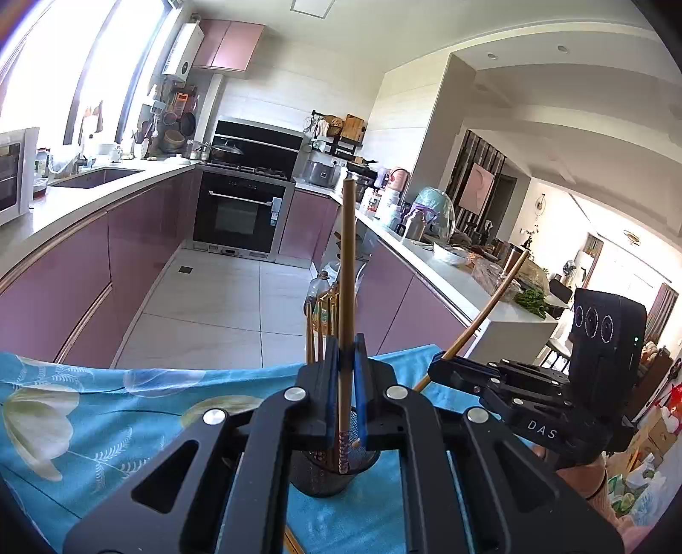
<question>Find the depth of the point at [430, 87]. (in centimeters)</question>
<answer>154.0 centimeters</answer>
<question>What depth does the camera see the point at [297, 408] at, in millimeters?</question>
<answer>76 millimeters</answer>
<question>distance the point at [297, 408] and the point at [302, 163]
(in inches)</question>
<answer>109.6 inches</answer>
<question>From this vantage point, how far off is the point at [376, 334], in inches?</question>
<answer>50.6 inches</answer>
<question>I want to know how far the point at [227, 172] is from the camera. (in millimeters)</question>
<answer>1956 millimeters</answer>
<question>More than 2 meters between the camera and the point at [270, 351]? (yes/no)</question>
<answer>no</answer>
